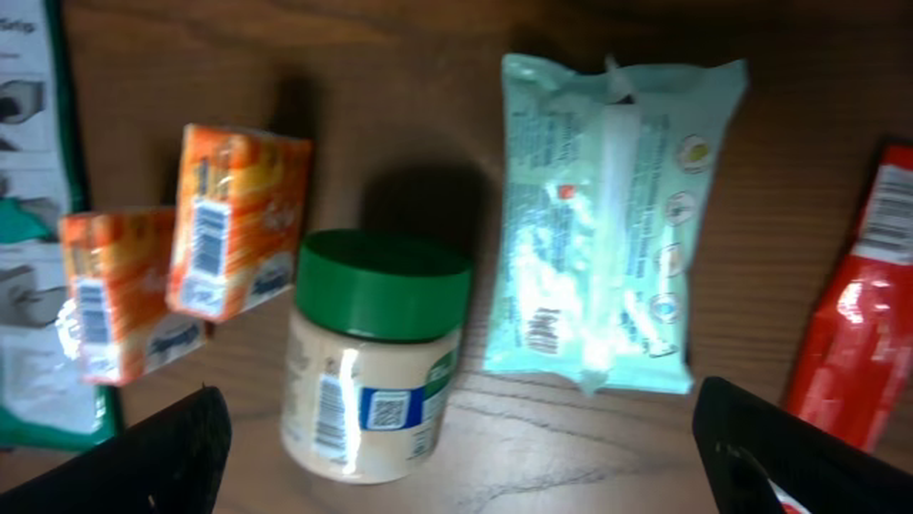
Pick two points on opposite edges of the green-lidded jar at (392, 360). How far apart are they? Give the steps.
Physical size ≈ 6.0 cm
Edges: (290, 347), (454, 369)
Size in pixels = √((454 − 290)² + (369 − 347)²) = 165 px
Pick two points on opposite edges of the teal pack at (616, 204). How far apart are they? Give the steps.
Physical size ≈ 12.3 cm
Edges: (606, 385), (625, 68)
Size in pixels = √((625 − 606)² + (385 − 68)²) = 318 px
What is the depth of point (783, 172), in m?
0.176
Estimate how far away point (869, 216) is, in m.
0.164
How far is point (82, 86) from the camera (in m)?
0.235
